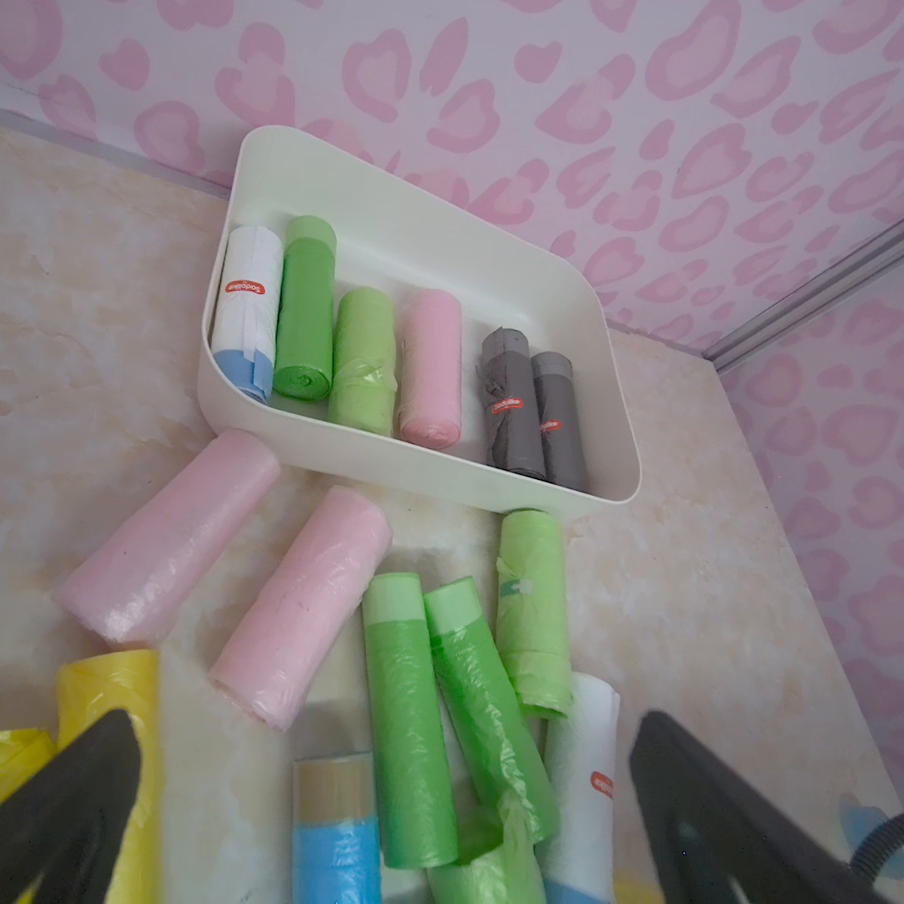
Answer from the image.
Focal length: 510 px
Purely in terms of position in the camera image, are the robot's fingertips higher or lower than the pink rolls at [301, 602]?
The robot's fingertips are lower in the camera image.

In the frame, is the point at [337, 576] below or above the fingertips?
In the frame, the point at [337, 576] is above the fingertips.

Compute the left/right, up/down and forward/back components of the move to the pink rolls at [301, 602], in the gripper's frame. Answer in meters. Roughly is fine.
The fingertips will meet the pink rolls at [301, 602] after a gripper-frame move of 0.05 meters left, 0.11 meters down and 0.15 meters forward.

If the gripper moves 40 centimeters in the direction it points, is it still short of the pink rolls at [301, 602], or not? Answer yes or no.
no

